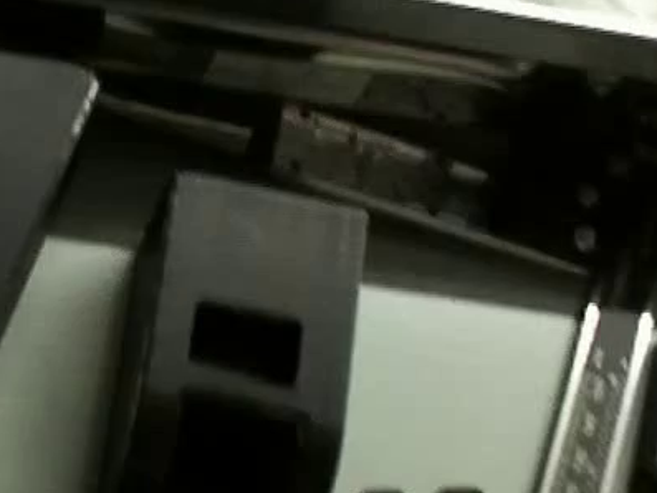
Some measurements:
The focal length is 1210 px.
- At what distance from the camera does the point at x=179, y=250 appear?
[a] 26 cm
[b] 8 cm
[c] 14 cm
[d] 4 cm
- a
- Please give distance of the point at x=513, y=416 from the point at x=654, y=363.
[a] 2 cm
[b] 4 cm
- b
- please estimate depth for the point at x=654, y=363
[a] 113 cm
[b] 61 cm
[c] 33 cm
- c
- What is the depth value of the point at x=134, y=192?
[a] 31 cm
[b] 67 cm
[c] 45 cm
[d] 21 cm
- a
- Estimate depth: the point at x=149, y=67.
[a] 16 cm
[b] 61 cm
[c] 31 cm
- c
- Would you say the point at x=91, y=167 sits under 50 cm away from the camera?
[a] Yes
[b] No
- a
